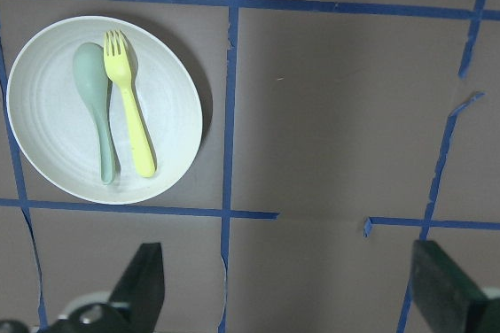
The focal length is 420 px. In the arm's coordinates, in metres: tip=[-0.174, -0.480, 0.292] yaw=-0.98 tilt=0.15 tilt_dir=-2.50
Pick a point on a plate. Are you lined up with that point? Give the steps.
Plate: pixel (50, 120)
Spot straight below the gripper: (270, 89)
Error right in the image ~ -0.235 m
Error up in the image ~ -0.027 m
Image right, in the arm's axes = (cos(yaw), sin(yaw)) = (cos(-0.98), sin(-0.98)) = (0.557, -0.830)
Image up, in the arm's axes = (-sin(yaw), cos(yaw)) = (0.830, 0.557)
Move = error right * image right + error up * image up = -0.235 * (0.557, -0.830) + (-0.027) * (0.830, 0.557) = (-0.153, 0.180) m
Target = tip + move = (-0.174, -0.480) + (-0.153, 0.180) = (-0.327, -0.300) m
Distance to move = sqrt((-0.153)**2 + 0.180**2) = 0.236 m
Lined up (within 0.02 m)? 0.236 >= 0.02, so no
